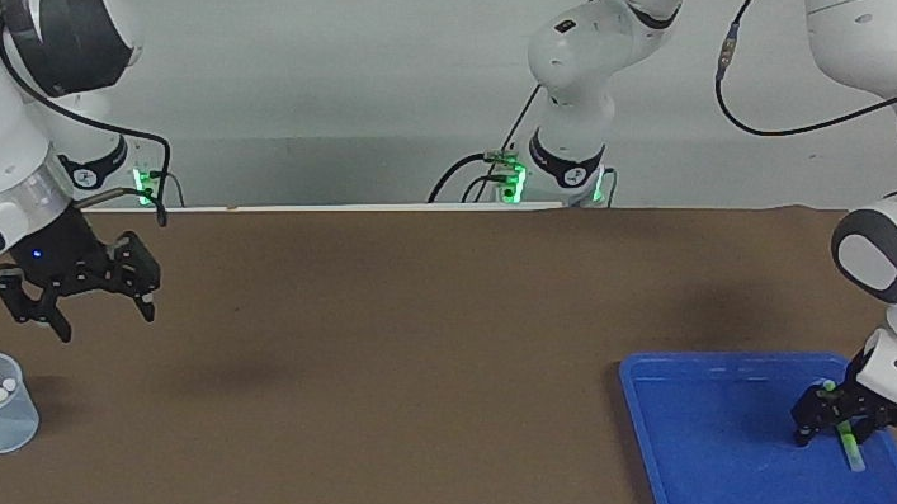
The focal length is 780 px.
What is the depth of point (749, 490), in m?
0.967
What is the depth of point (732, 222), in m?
1.242
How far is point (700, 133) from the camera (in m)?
1.943
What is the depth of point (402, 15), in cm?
166.6
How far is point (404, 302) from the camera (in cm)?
113.6
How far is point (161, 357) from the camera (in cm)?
107.2
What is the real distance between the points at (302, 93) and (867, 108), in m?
1.220
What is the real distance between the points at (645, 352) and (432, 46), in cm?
97.8
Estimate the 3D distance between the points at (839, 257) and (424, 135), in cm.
120.3
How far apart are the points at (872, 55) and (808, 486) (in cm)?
50.4
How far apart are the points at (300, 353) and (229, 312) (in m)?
0.125
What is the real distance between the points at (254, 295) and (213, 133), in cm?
89.7
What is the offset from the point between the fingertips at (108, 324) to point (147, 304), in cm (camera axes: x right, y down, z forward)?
4.8, -2.0, -2.6
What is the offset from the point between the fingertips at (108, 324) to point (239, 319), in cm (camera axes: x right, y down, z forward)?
10.2, -2.1, 28.8
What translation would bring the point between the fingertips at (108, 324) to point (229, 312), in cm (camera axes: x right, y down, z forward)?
8.7, -3.0, 29.3
